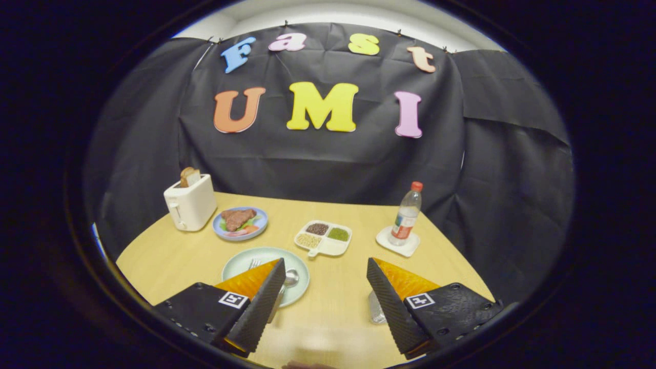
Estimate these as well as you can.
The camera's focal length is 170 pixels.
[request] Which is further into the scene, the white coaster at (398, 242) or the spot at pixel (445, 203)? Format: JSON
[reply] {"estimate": "spot at pixel (445, 203)"}
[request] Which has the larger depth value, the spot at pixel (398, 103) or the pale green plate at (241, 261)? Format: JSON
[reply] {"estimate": "spot at pixel (398, 103)"}
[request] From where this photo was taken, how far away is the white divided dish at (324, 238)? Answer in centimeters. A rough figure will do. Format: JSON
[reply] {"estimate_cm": 47}
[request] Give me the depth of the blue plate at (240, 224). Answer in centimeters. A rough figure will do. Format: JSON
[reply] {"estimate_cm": 48}
